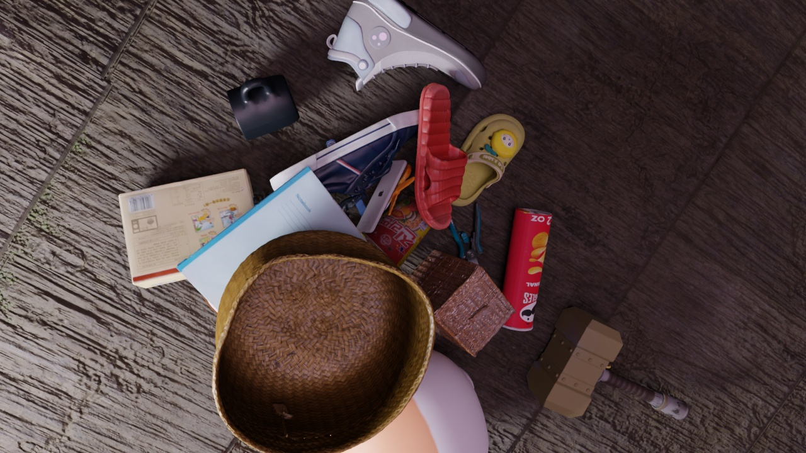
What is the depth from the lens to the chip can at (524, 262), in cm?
108.0
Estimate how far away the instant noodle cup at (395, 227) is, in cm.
101.9
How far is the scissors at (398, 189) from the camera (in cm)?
100.3
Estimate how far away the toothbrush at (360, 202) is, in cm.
102.4
